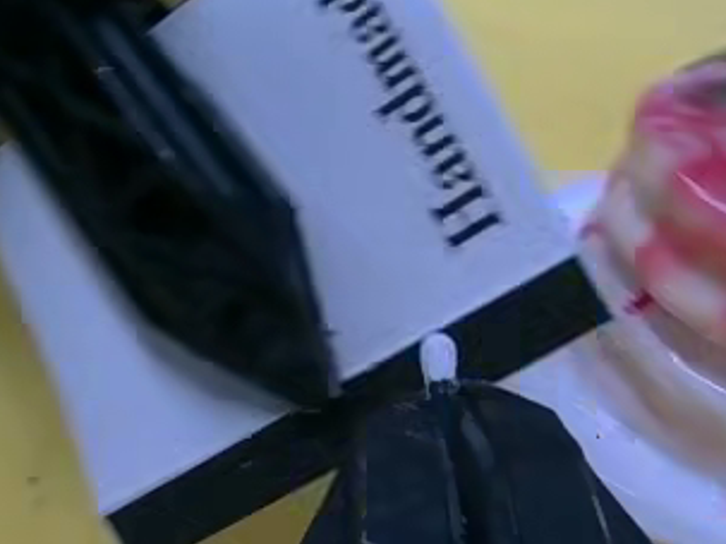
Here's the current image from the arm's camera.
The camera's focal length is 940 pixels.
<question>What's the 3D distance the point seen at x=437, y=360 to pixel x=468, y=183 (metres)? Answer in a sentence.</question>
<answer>It's about 0.031 m.</answer>
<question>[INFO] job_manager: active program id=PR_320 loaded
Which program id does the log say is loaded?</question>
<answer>It's PR_320.</answer>
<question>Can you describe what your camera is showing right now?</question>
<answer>I see a pale box with a black band along one edge and dark printed lettering, lying on a yellow surface. My dark gripper fingers reach in from the upper left and the bottom, with a small white tip showing near the lower one. On the right is a blurry pink, red and white object, with something white and shiny beneath it.</answer>
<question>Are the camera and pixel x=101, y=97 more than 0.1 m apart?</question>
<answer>Yes.</answer>
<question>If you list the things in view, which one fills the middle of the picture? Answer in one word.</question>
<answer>Box</answer>
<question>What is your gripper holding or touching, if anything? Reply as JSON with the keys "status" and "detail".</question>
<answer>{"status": "unclear", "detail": "a small white-tipped item shows at the lower finger, but I can't tell if it is gripped"}</answer>
